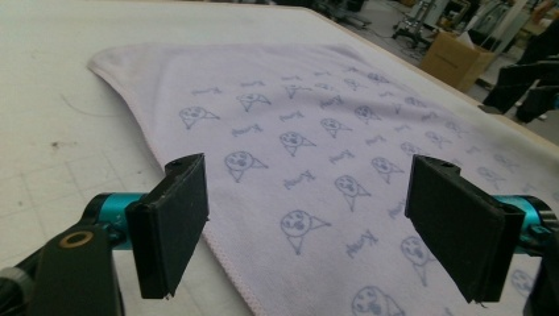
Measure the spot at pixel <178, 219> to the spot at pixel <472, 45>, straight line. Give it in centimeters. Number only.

314.0

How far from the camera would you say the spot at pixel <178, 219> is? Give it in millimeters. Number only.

74

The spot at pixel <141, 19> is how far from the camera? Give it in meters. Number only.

0.338

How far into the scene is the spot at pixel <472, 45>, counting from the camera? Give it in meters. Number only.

2.493

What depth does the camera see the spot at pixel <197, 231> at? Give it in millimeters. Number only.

87

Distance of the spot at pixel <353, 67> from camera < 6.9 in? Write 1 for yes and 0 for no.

0

